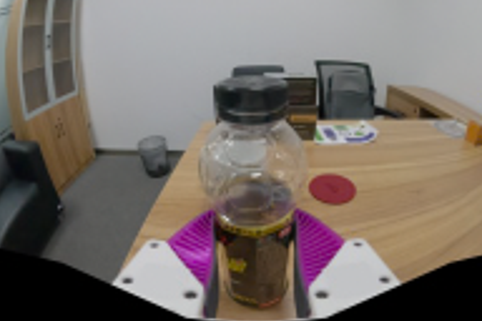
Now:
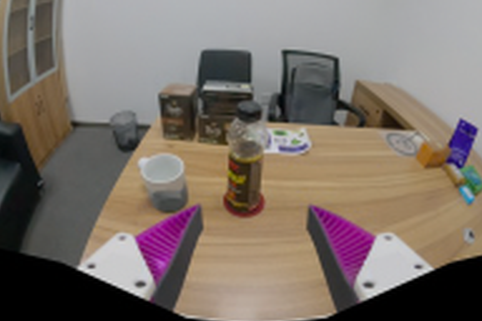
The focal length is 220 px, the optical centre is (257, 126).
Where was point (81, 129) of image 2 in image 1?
[105, 156]
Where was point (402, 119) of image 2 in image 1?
[441, 111]
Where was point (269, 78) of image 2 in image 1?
hidden
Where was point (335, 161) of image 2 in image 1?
[402, 146]
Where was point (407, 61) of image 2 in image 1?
[431, 60]
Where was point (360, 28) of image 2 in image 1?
[382, 35]
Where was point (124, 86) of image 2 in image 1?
[151, 110]
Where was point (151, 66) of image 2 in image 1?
[180, 88]
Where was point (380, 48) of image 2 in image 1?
[403, 53]
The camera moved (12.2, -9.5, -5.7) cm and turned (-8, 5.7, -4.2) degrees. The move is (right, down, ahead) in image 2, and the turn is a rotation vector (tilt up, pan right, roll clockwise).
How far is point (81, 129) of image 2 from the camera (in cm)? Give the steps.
In image 1: (105, 156)
Lens distortion: too large to triangulate
Estimated depth ≈ 189.4 cm
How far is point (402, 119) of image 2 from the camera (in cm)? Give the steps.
In image 1: (441, 111)
Lens distortion: too large to triangulate
Estimated depth ≈ 99.3 cm
